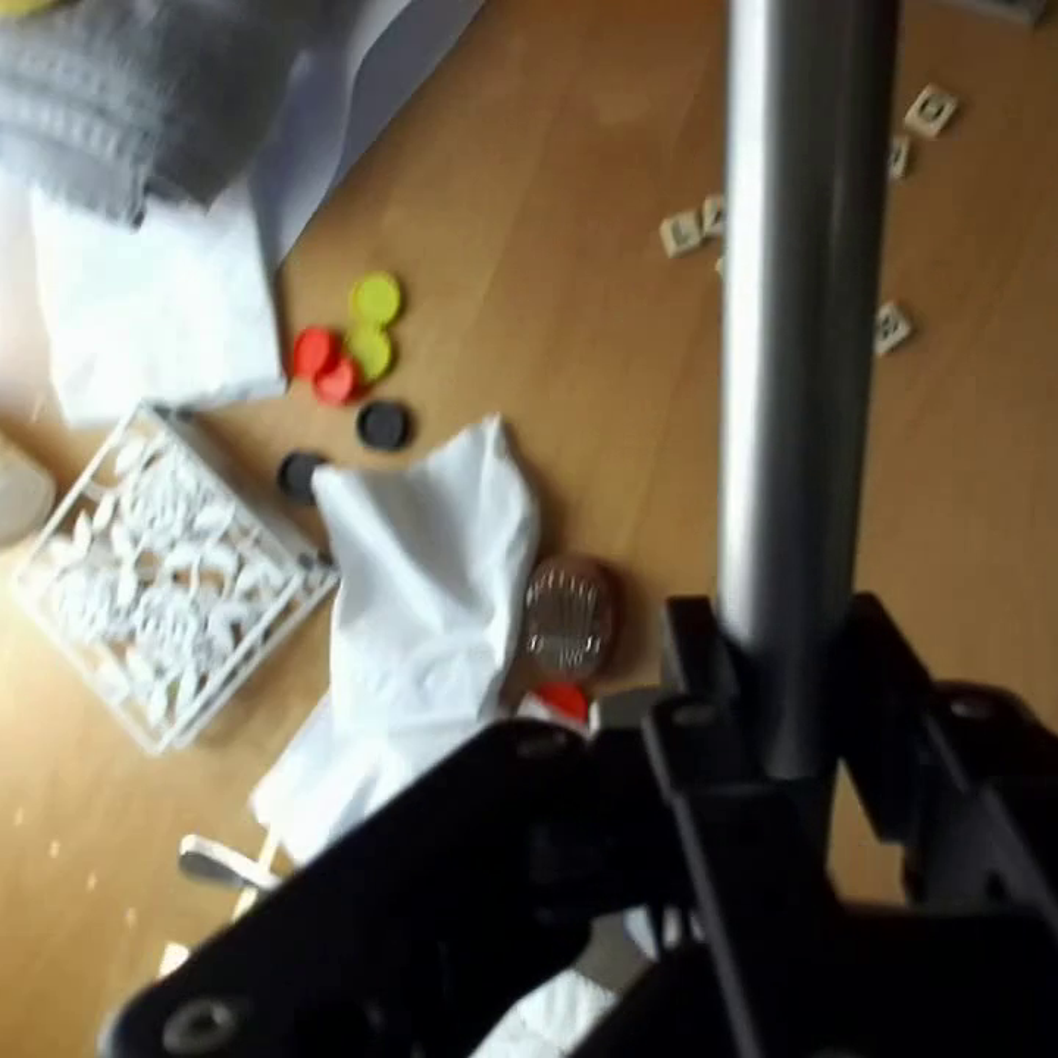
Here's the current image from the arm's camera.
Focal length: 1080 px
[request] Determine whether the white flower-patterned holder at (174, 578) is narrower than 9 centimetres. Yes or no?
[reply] No.
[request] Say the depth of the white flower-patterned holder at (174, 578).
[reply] Roughly 0.636 metres.
